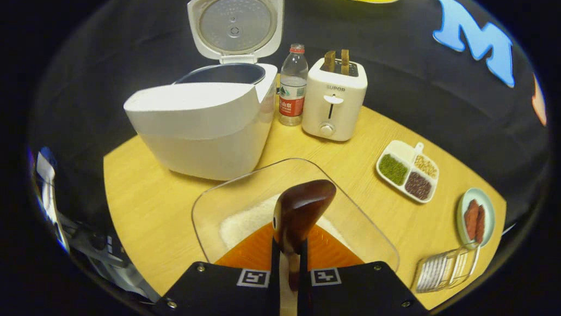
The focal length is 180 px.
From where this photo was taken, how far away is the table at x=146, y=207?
About 0.255 m
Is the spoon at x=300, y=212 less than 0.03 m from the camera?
Nope
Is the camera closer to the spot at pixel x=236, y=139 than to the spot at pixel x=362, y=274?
Nope
